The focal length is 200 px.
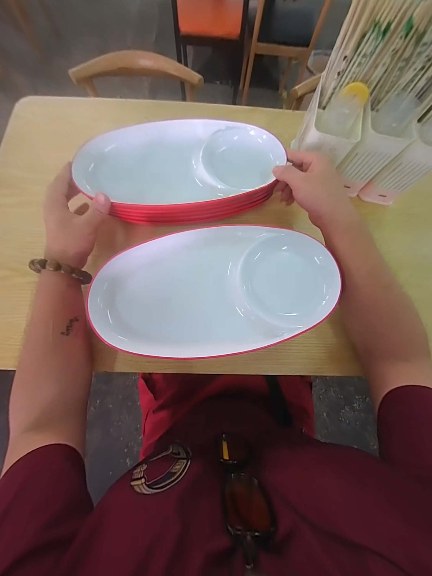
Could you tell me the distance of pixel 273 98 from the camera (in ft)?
5.39

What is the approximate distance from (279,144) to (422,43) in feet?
0.69

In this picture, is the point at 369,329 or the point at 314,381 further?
the point at 314,381

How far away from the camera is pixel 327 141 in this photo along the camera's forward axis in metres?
0.31

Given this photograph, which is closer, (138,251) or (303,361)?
(138,251)

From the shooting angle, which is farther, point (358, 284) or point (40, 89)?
point (40, 89)

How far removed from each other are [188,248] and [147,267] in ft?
0.22

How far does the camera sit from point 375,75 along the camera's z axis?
0.29 metres

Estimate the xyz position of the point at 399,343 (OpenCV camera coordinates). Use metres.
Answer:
(0.247, 0.075, 0.267)

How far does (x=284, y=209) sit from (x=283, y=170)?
0.12m

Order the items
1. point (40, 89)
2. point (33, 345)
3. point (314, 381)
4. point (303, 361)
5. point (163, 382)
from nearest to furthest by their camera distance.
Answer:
point (33, 345) → point (303, 361) → point (163, 382) → point (314, 381) → point (40, 89)

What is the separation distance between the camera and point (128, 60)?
0.57 m

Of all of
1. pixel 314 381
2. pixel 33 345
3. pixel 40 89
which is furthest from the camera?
pixel 40 89

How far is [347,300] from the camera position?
0.31 m

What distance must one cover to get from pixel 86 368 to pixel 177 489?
0.692ft

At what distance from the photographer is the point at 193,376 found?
47.4cm

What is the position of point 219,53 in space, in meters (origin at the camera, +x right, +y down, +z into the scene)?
(0.022, -1.690, 1.436)

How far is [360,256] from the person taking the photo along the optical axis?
0.27m

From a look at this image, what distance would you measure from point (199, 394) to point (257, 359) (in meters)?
0.20

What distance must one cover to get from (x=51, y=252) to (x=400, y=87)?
0.58m

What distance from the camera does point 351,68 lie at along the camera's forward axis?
29.7 cm

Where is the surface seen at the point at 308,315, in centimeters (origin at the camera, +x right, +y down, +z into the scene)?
(13.0, 3.8, 27.8)

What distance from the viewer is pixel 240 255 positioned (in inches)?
11.49
